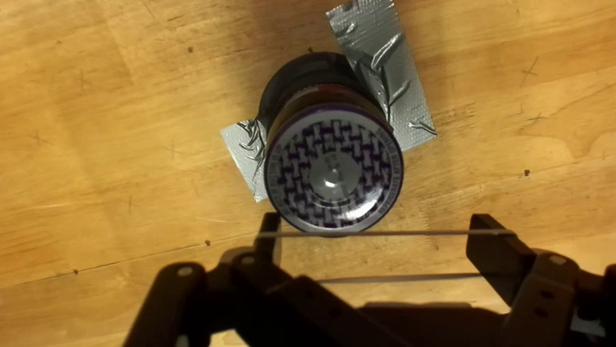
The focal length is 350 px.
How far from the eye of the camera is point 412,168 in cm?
30.1

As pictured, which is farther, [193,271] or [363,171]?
[363,171]

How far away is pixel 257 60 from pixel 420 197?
17.9 centimetres

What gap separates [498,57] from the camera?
0.269m

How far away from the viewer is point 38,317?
14.17 inches

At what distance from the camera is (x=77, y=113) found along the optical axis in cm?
28.6

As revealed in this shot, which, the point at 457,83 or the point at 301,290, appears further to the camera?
the point at 457,83

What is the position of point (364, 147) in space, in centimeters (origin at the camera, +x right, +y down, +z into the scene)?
(2.5, -1.3, 16.4)

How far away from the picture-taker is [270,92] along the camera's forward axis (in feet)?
0.898

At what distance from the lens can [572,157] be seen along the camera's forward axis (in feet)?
0.972

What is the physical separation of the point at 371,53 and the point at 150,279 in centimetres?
28.8

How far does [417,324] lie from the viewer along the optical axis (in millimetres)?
86

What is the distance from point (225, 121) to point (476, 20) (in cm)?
20.6

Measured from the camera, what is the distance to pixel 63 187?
30.9 centimetres

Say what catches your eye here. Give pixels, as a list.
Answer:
- thin elastic band [384,233]

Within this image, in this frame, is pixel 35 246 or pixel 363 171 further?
pixel 35 246

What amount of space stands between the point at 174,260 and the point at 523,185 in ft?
1.054

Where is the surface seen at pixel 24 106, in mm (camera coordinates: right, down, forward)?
(-228, -55, 284)
